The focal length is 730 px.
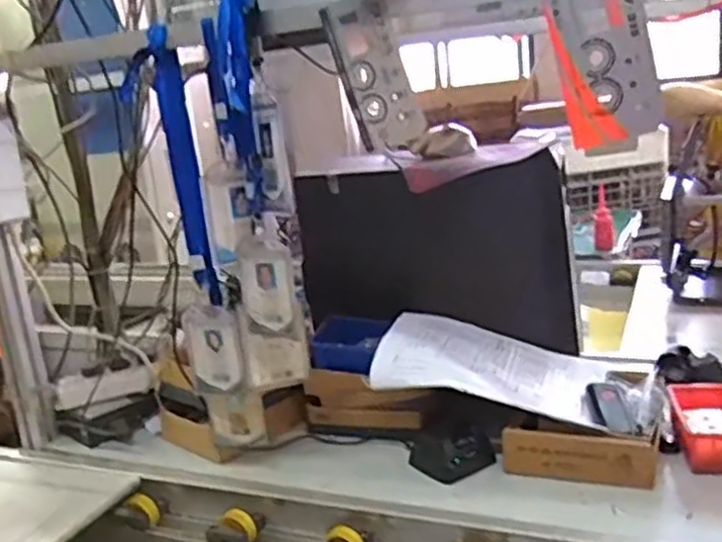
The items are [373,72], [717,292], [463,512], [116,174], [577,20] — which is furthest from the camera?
[717,292]

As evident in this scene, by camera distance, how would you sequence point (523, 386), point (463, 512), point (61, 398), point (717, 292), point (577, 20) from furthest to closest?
point (717, 292) → point (61, 398) → point (523, 386) → point (463, 512) → point (577, 20)

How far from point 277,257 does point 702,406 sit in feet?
1.91

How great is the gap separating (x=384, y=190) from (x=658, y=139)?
5.991 ft

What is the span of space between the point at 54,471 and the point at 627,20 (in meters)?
0.89

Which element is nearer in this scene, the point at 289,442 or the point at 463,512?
the point at 463,512

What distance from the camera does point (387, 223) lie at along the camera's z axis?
3.358ft

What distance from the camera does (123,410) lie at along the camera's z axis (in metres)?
1.08

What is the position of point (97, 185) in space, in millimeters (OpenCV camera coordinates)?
(-453, -147, 1270)

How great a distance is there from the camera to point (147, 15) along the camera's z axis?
1311 mm

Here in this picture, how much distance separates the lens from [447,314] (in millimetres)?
1070

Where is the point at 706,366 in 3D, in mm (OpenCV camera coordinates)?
(498, 138, 1049)

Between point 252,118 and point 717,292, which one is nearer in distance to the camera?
point 252,118

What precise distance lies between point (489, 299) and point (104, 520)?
0.58m

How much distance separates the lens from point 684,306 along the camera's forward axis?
4.601 feet

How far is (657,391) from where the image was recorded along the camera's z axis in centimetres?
95.9

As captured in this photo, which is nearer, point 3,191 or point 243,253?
point 243,253

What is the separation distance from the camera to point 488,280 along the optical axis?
3.354ft

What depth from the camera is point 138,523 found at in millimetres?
921

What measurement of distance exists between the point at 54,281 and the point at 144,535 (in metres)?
0.50

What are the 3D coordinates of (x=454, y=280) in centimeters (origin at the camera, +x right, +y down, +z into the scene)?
(13.2, 1.4, 103.5)

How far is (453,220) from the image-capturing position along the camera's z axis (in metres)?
0.98

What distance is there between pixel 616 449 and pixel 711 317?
63.5 cm
